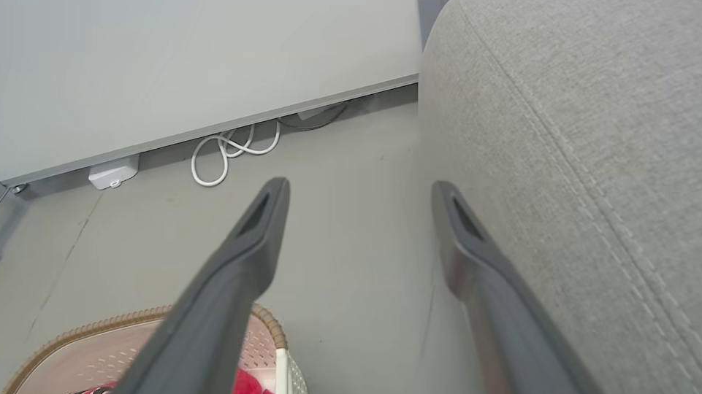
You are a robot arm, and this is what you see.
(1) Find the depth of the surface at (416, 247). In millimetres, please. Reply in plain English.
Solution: The depth is 528 millimetres.
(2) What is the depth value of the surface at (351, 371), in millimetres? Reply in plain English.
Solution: 444 millimetres from the camera.
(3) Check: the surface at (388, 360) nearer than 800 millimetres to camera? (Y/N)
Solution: Y.
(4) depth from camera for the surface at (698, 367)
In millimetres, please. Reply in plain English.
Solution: Roughly 102 millimetres from the viewpoint.
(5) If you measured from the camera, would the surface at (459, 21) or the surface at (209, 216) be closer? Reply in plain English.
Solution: The surface at (459, 21), I think.
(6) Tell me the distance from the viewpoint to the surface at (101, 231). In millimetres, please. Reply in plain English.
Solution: The depth is 694 millimetres.
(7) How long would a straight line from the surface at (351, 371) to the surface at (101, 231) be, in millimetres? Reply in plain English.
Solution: The distance is about 558 millimetres.
